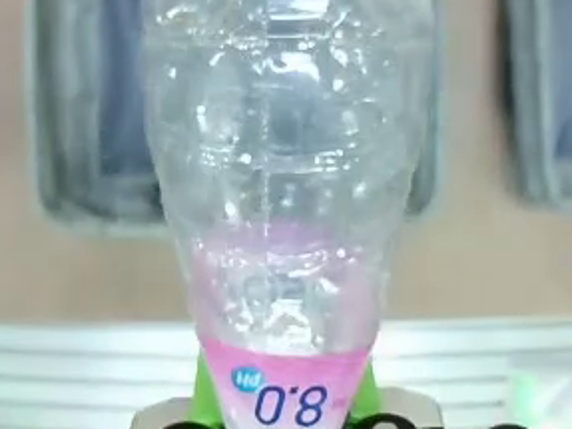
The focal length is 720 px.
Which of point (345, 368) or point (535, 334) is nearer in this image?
point (345, 368)

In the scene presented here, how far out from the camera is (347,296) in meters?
0.104

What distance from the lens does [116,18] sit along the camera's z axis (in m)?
0.532

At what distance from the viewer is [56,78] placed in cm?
52.0

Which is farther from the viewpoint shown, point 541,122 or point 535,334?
point 535,334

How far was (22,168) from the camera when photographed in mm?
554

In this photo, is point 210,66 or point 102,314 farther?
point 102,314

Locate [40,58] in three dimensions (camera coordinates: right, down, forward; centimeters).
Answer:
(-17.0, -10.6, 47.8)

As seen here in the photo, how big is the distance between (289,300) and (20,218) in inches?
19.87

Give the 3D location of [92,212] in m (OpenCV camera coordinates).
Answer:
(-0.145, -0.001, 0.536)

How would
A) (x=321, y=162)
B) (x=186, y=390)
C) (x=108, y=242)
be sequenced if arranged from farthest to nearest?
(x=186, y=390)
(x=108, y=242)
(x=321, y=162)

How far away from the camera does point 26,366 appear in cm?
72.5

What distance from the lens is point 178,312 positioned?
1.911 feet

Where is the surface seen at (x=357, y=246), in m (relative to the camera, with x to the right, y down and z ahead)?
(0.010, 0.005, 0.103)

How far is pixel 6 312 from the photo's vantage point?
1.877 ft

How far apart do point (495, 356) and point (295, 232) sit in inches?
28.44

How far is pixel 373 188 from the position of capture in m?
0.103

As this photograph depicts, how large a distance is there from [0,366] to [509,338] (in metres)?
0.544

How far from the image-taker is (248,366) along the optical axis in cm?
10.5

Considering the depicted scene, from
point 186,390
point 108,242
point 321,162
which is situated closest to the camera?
point 321,162

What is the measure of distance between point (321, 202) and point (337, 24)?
2.5 centimetres

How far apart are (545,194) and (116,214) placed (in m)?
0.320
